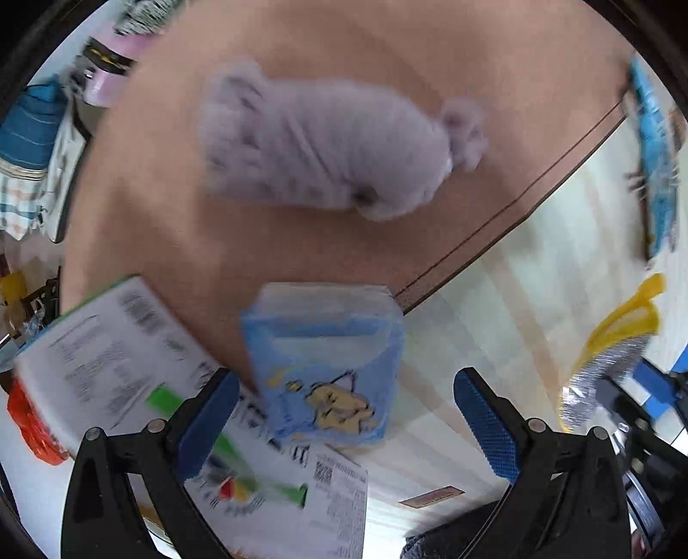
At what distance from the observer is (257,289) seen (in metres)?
0.121

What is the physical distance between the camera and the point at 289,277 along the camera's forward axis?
0.117 meters

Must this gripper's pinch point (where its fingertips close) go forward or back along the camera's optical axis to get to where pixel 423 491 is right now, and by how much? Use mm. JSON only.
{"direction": "forward", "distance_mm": 66}

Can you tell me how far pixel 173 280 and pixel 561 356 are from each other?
0.236 m

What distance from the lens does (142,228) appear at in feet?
0.364

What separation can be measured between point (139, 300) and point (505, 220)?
8.04 inches

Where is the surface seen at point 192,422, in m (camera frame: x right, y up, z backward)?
(-0.050, -0.042, -0.067)

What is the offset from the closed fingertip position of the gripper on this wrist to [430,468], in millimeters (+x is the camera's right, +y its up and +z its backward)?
(69, -112, -44)

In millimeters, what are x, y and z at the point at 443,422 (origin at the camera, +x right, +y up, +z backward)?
(63, -85, -148)

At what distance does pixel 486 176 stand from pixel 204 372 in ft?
0.606

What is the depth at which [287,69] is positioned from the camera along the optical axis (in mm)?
78

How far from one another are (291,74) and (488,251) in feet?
0.371

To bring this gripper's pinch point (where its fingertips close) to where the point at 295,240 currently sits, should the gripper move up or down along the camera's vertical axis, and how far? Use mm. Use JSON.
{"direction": "up", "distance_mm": 57}

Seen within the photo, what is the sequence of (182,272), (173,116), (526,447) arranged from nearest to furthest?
(526,447), (173,116), (182,272)

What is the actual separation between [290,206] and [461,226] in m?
0.071

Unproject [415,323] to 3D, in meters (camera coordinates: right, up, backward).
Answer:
(0.032, -0.015, -0.120)

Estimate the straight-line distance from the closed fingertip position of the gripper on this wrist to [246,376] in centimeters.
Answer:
6.3

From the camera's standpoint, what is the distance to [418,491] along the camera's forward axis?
0.646ft

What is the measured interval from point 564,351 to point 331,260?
0.152m

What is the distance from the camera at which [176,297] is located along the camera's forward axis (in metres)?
0.127

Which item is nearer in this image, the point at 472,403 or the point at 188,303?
the point at 472,403

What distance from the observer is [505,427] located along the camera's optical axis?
63mm

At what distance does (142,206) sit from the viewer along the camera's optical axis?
0.106 meters

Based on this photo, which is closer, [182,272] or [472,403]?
[472,403]

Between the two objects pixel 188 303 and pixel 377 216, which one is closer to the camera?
pixel 377 216

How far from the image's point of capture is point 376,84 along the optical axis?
0.079 meters

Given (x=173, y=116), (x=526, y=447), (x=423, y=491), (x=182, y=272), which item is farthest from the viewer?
(x=423, y=491)
